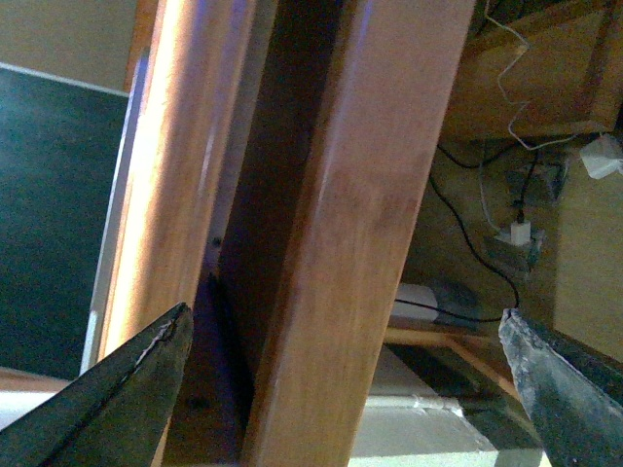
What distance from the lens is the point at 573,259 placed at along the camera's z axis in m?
0.75

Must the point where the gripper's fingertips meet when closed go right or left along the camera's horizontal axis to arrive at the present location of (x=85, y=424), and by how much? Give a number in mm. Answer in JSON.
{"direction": "left", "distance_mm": 45}

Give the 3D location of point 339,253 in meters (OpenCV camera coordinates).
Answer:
(0.011, 0.006, 0.149)

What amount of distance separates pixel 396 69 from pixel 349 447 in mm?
158

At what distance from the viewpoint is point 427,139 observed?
15.1 cm

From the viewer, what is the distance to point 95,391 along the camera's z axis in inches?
2.63

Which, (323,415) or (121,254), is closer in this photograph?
(121,254)

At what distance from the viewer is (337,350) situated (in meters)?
0.16

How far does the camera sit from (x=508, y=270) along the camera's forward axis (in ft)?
2.88

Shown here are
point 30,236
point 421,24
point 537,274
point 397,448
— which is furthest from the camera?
point 537,274

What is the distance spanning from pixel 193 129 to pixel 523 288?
0.89 m

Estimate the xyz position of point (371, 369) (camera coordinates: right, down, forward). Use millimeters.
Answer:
(26, 55, 165)

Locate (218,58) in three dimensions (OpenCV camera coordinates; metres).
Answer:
(-0.027, -0.052, 0.112)

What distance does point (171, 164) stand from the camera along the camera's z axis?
0.11m

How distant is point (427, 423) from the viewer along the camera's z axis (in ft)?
2.35

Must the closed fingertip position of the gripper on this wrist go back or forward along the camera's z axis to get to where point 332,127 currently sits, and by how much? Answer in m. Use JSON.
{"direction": "forward", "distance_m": 0.039}

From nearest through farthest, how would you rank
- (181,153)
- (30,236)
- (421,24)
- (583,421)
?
(583,421) → (181,153) → (421,24) → (30,236)

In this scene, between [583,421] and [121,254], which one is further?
[121,254]

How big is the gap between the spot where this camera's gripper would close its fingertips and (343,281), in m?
0.05

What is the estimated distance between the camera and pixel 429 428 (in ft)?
2.31

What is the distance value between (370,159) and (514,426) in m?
0.83

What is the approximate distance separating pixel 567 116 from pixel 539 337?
818mm

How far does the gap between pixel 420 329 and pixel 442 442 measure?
0.23 m

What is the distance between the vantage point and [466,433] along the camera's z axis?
0.72 metres

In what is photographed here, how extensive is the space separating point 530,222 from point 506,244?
0.07 m

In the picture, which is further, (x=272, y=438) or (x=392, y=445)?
(x=392, y=445)

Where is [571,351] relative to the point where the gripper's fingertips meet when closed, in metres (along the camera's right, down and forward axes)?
(0.046, 0.002, -0.021)
